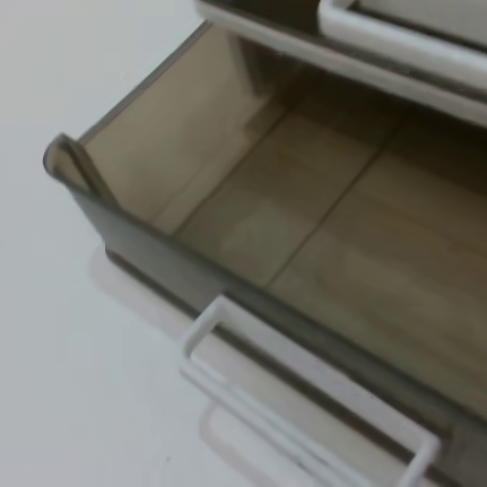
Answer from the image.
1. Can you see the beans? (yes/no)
No.
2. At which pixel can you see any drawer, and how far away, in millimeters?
356,251, 359 mm
